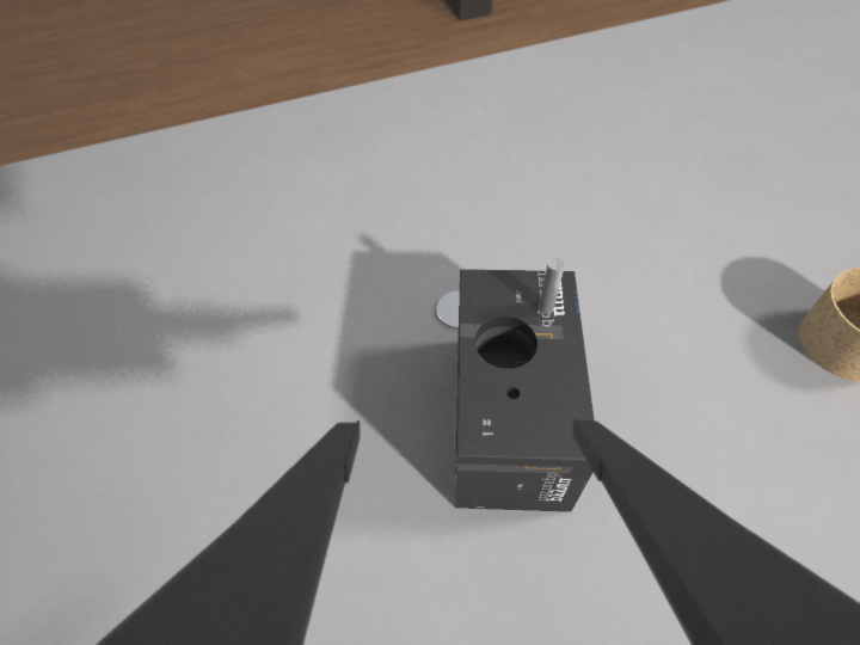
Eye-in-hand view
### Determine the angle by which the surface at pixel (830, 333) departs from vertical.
roughly 2 deg

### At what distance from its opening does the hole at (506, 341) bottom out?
roughly 1 inch

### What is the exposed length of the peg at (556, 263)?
roughly 1 inch

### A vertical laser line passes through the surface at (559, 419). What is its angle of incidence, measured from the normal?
roughly 0 deg

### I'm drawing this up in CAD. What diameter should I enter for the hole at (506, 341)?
roughly 1 inch

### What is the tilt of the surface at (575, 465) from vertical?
roughly 1 deg

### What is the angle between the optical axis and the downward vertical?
roughly 35 deg

